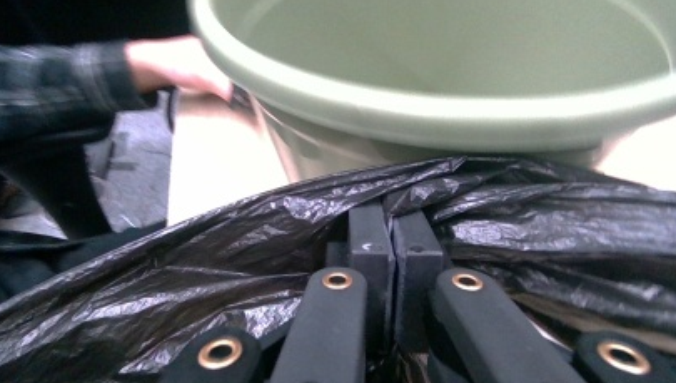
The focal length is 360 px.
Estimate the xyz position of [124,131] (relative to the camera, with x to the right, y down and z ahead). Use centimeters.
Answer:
(-87.7, -24.7, 149.7)

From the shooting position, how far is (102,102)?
39.0 centimetres

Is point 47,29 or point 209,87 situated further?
point 47,29

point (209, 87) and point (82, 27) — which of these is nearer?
point (209, 87)

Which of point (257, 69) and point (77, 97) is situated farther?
point (77, 97)

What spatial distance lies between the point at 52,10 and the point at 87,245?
101.7cm

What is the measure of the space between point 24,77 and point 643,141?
2.019 ft

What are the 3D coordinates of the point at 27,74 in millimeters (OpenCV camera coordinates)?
(-312, -118, 368)

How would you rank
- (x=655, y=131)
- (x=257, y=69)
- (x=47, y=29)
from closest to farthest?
(x=257, y=69)
(x=655, y=131)
(x=47, y=29)

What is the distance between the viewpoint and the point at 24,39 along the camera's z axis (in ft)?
3.629

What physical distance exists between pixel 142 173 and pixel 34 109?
3.416 ft

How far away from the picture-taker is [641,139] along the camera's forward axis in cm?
34.7

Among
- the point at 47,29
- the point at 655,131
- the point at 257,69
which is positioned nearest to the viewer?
the point at 257,69

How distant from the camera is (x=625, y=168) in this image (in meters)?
0.326

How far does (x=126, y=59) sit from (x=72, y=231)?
327 mm

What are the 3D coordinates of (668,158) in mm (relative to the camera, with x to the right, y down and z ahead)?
(307, -31, 330)

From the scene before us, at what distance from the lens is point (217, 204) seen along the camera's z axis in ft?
1.090

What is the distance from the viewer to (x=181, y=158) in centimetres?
37.8

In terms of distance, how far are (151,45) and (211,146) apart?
4.78 inches

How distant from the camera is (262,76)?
9.4 cm

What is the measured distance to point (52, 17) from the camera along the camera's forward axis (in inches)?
42.61

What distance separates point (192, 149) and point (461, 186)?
347 mm

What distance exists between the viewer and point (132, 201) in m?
1.251
